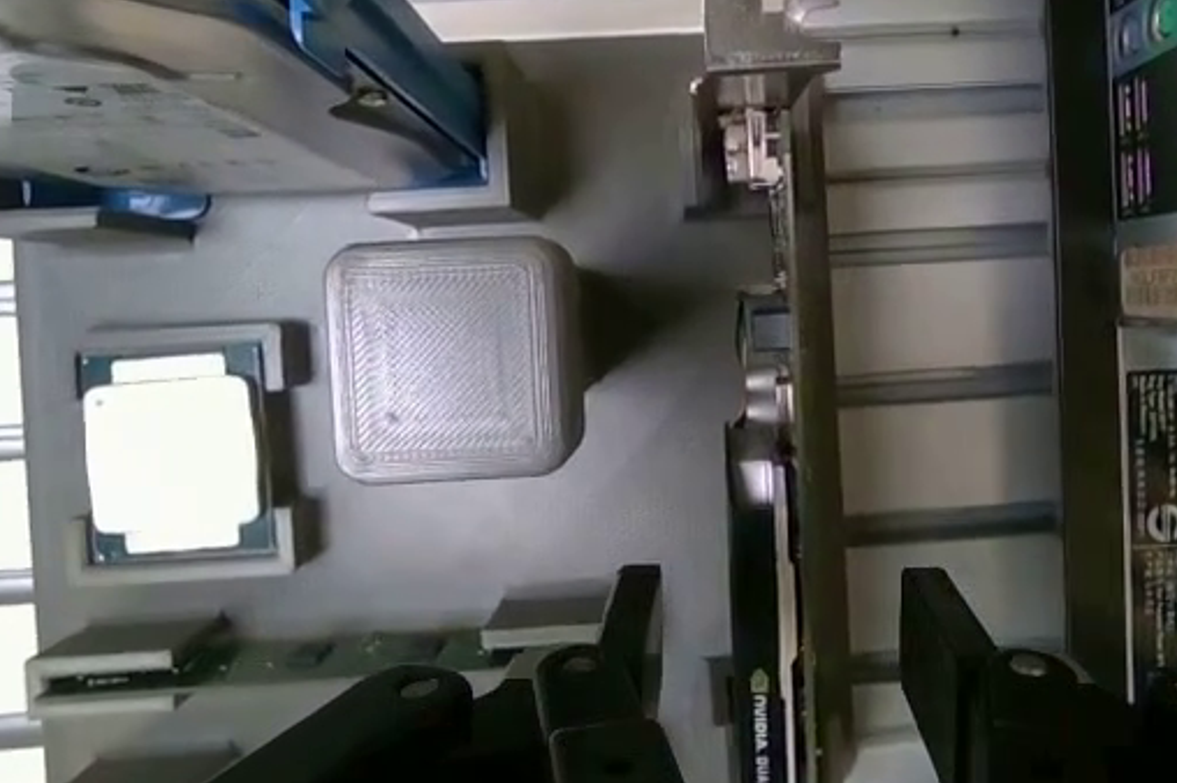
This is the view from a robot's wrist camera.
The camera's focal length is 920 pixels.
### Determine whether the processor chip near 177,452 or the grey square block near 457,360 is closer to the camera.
the grey square block

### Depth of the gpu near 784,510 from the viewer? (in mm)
173 millimetres

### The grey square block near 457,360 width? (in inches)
1.2 inches

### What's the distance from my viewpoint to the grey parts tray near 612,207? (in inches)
9.7 inches

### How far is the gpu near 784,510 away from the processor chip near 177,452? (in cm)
15.6 centimetres

